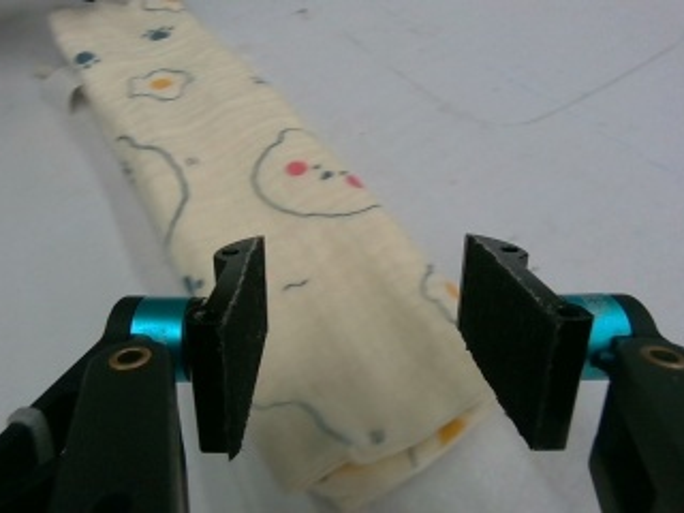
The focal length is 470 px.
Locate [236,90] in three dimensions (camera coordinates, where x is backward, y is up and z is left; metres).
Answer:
(-0.211, 0.076, 0.049)

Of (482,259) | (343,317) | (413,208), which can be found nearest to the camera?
(482,259)

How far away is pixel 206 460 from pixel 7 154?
0.654 ft

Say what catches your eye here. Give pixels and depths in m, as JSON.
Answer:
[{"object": "cloth", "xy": [291, 246], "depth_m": 0.146}]

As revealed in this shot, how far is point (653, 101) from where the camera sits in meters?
0.21

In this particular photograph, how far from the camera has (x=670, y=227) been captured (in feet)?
0.56

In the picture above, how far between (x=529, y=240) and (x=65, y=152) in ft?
0.71

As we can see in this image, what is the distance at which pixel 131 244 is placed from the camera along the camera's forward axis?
0.18 metres

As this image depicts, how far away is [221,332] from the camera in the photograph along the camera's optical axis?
68 mm

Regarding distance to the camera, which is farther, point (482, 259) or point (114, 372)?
point (482, 259)

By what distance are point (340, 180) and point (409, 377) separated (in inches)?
3.38

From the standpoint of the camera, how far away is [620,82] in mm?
222

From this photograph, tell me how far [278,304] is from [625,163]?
15.3 centimetres

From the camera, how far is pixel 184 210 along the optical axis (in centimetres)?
17.0

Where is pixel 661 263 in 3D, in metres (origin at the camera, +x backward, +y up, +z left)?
(-0.161, -0.003, -0.107)

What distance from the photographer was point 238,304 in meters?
0.08

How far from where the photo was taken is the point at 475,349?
9.6 centimetres

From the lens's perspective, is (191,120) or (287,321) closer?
(287,321)
